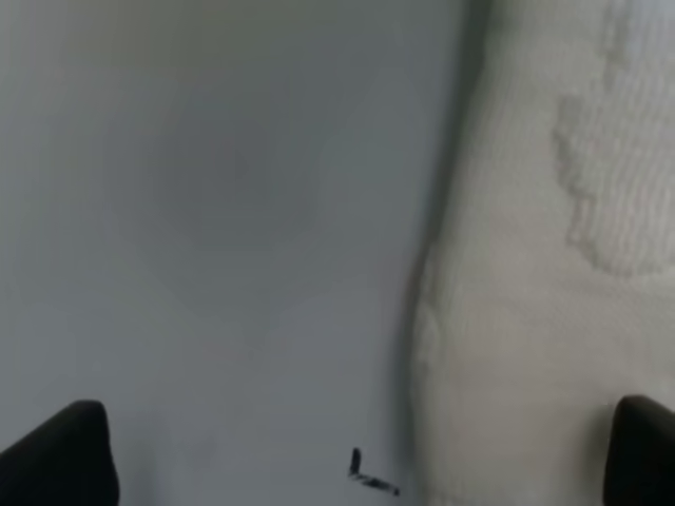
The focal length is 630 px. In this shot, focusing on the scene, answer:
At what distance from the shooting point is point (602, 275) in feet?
0.369

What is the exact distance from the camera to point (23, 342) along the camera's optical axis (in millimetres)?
143

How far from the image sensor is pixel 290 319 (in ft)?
0.427

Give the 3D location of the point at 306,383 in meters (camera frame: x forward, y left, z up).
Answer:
(0.133, 0.006, -0.026)

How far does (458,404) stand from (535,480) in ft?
0.070

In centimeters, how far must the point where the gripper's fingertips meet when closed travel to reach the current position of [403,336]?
1.9

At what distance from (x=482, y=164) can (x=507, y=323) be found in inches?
1.14

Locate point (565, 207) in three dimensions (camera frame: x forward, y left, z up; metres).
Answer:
(0.110, -0.040, 0.009)

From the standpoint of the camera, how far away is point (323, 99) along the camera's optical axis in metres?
0.118

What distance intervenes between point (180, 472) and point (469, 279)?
0.079m

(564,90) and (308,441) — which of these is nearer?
(564,90)

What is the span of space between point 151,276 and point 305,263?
0.033 m

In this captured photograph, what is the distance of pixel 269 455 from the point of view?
139 millimetres

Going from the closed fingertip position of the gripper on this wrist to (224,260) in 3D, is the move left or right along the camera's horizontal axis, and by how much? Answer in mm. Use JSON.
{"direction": "left", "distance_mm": 27}

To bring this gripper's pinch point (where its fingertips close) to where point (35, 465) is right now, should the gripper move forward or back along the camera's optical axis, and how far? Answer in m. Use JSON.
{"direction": "back", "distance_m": 0.027}

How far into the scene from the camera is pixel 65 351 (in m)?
0.142

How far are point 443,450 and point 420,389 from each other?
12 millimetres

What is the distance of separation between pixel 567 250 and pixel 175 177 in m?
0.075

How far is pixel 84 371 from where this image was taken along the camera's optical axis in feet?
0.467

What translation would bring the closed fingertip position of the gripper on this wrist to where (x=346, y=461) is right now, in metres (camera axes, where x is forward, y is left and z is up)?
(0.017, 0.002, -0.013)

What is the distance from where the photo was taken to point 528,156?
10.9 centimetres

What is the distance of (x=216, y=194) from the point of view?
0.126 meters

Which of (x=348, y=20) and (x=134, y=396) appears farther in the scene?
(x=134, y=396)

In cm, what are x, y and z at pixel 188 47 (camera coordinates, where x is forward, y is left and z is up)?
(12.0, 2.8, 3.9)

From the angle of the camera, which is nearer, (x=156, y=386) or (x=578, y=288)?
(x=578, y=288)
